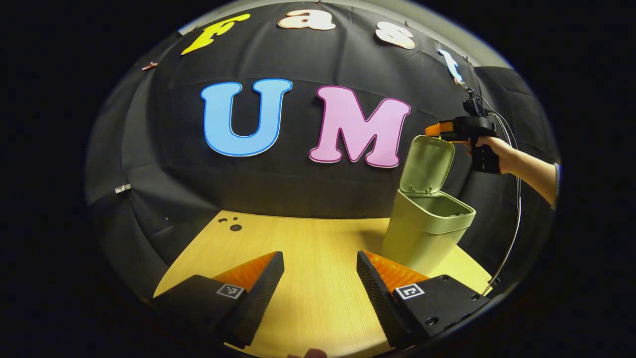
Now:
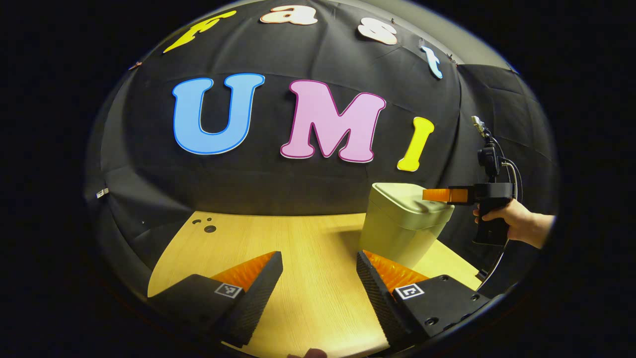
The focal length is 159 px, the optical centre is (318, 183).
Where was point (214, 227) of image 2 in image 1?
[240, 226]
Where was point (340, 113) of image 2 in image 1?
[366, 119]
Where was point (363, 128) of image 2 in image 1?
[389, 133]
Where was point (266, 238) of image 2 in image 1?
[291, 238]
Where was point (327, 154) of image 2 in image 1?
[354, 159]
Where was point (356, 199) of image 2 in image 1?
[382, 203]
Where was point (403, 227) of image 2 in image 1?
[426, 231]
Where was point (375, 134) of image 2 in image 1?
[401, 139]
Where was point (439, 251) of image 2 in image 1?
[458, 257]
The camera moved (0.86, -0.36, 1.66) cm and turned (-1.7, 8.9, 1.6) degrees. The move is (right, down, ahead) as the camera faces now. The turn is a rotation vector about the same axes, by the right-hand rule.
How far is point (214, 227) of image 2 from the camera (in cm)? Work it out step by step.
Match in image 1: (240, 226)
Lens distortion: too large to triangulate
Depth ≈ 51.4 cm
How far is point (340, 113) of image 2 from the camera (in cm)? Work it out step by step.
Match in image 1: (366, 119)
Lens distortion: too large to triangulate
Depth ≈ 48.1 cm
